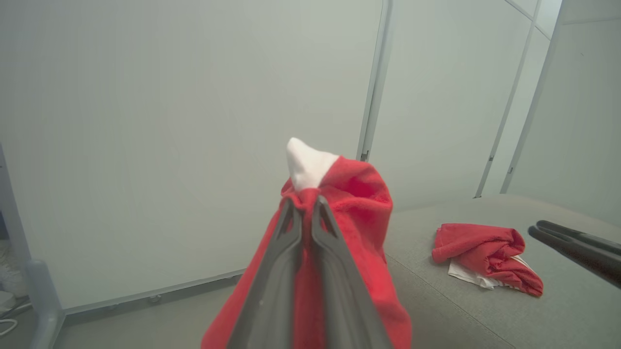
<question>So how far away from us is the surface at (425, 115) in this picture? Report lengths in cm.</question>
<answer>104.2</answer>
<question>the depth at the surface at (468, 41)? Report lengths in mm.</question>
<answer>1002</answer>
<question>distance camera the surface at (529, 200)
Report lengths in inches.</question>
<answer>39.5</answer>
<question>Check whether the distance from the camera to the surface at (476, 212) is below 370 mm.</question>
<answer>Nope</answer>
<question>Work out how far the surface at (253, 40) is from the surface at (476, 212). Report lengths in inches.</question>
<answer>34.8</answer>
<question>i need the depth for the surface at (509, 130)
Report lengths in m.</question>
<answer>1.353</answer>
